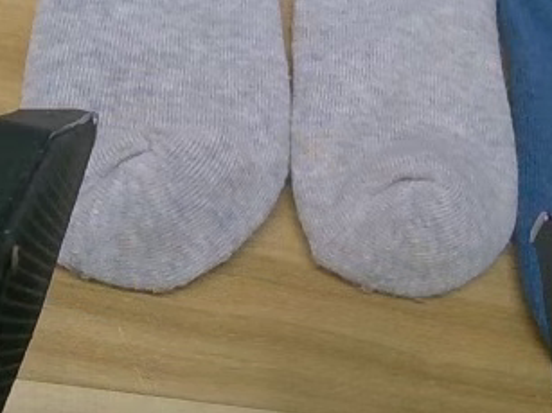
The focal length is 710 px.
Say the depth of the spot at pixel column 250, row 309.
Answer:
Around 0.208 meters
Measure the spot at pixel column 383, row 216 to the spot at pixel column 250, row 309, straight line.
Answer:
Around 0.049 meters
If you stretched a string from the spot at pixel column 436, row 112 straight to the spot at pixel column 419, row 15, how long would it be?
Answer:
Around 0.046 meters
